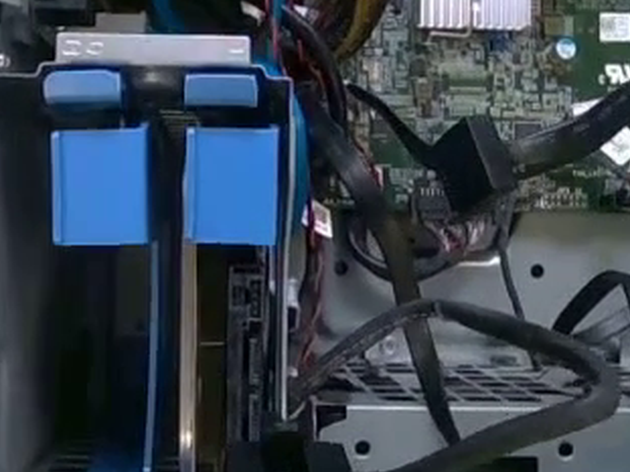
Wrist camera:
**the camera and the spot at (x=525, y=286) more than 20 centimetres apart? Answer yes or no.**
Yes

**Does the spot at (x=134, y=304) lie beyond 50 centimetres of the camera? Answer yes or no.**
No

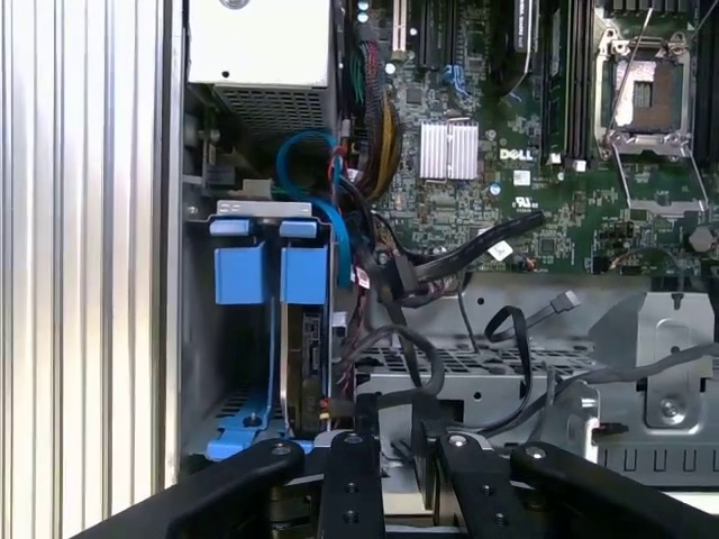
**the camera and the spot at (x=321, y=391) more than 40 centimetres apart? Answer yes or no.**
No

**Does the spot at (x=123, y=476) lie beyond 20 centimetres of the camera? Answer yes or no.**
Yes

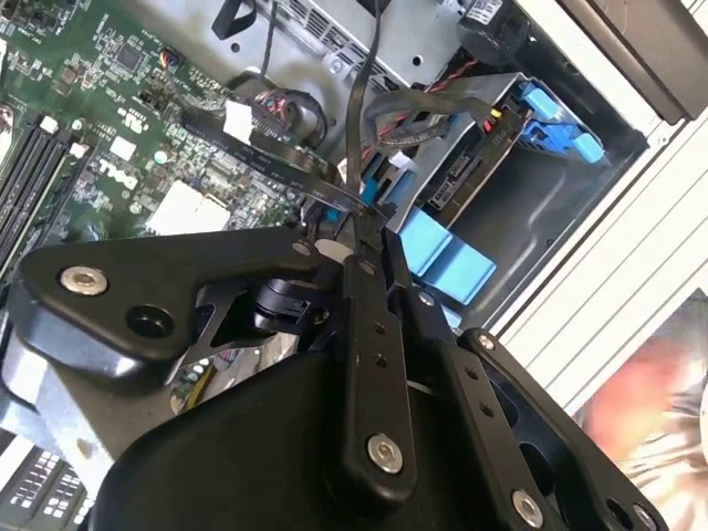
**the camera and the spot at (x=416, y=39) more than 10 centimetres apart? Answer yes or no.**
Yes

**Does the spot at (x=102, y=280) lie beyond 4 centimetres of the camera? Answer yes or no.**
Yes

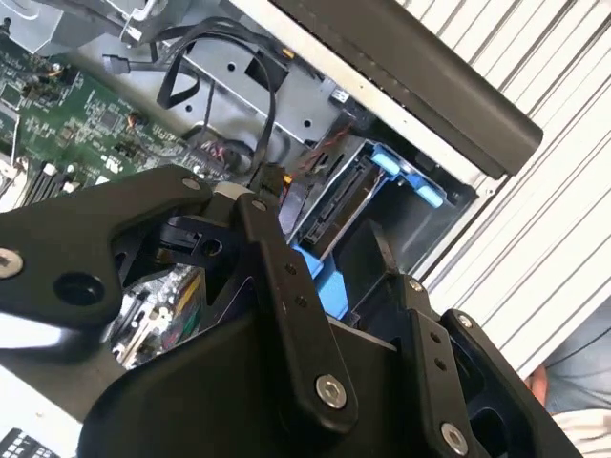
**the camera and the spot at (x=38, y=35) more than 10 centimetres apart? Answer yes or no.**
Yes

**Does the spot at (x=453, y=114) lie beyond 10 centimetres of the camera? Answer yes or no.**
Yes

